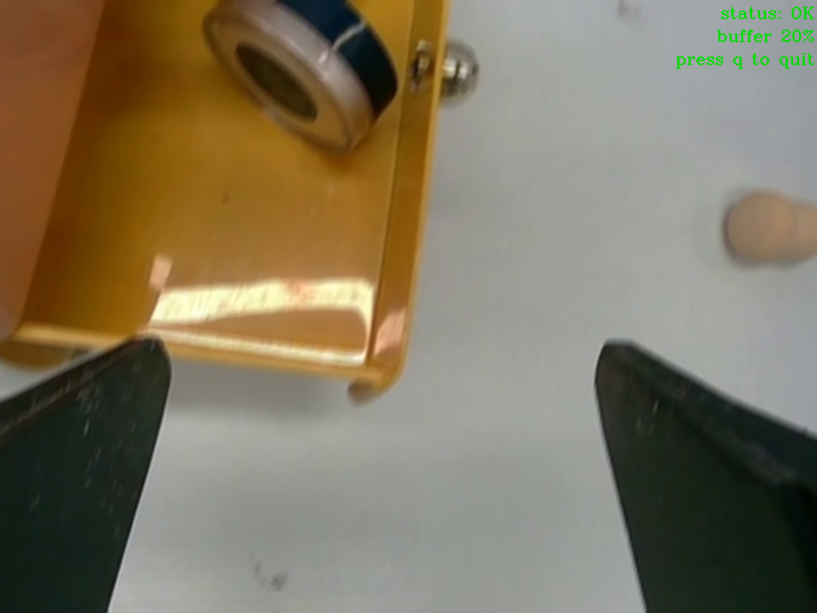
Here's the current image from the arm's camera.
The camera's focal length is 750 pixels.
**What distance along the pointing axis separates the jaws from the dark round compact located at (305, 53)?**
10.8cm

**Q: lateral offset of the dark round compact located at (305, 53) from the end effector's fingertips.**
2.6cm to the left

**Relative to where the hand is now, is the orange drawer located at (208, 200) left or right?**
left

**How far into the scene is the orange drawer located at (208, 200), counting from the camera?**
27.0cm

